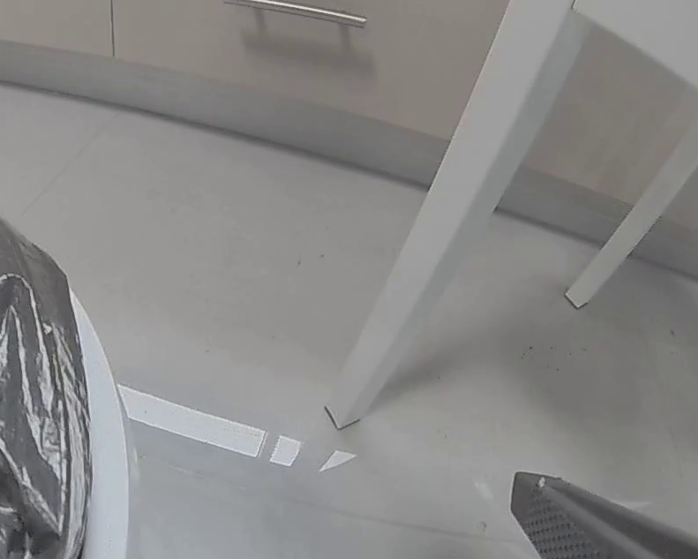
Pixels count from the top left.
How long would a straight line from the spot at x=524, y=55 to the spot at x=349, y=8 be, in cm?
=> 34.6 cm.
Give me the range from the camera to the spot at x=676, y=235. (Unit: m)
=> 0.656 m.
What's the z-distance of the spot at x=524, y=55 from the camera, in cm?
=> 16.3 cm.
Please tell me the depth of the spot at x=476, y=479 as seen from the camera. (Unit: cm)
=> 39.3 cm.
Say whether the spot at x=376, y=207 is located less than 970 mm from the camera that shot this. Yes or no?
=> Yes.
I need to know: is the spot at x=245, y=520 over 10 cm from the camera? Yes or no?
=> Yes.
